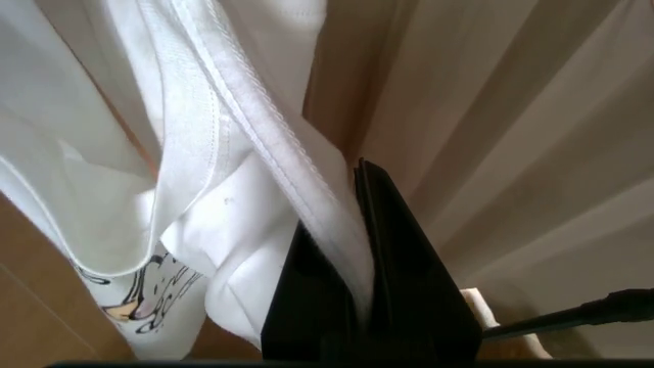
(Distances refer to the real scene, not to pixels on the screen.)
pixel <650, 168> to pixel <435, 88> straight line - 35 centimeters
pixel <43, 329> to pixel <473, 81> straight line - 129 centimeters
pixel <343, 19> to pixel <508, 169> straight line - 45 centimeters
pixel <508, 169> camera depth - 66 centimeters
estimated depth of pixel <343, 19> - 66 centimeters
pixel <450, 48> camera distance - 55 centimeters
